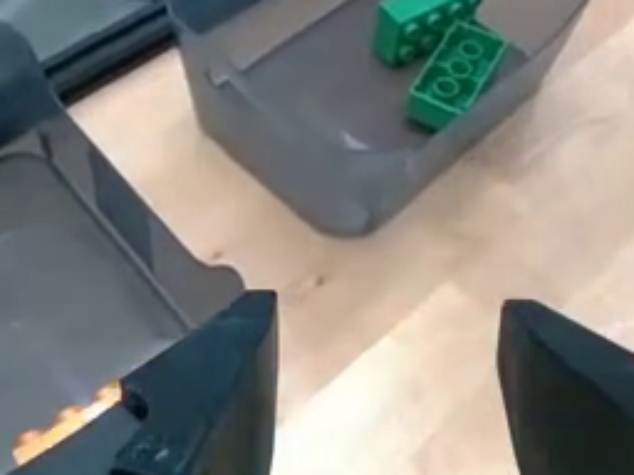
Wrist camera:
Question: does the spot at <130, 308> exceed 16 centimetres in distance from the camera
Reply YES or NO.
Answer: YES

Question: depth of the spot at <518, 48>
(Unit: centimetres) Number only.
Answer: 47.5

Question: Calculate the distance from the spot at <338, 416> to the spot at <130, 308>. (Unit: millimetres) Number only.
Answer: 109

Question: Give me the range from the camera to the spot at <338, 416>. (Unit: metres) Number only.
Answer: 0.354

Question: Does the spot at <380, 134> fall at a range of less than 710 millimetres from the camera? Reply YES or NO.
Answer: YES

